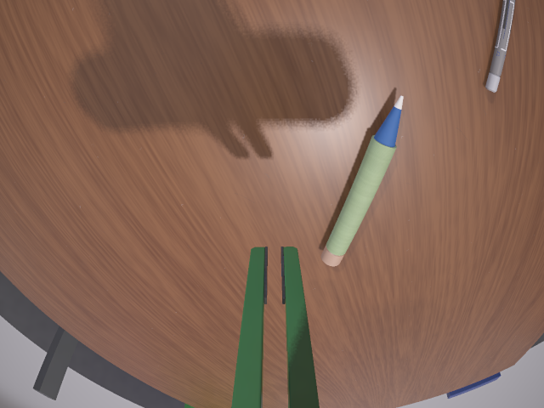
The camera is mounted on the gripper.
[request] How far is the marker located at (364, 187) from point (331, 31) in centimeters?
[reply] about 9.5 centimetres
[request] Distance between point (518, 9) and the pen located at (501, 45) please
I need it in centimeters.
[reply] about 3.7 centimetres
[request] what is distance of the marker located at (364, 187) to the camera
I need it in centimeters.
[reply] about 16.9 centimetres
